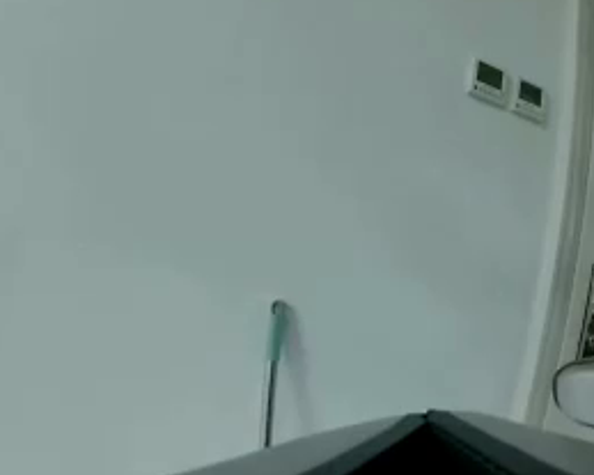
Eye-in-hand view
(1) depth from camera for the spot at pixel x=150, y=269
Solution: 60.2 cm
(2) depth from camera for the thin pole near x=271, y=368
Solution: 61.4 cm
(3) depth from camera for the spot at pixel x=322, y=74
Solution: 61.5 cm
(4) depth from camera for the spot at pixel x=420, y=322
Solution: 64.0 cm
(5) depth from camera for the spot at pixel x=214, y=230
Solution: 61.0 cm
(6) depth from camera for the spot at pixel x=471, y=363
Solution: 65.1 cm
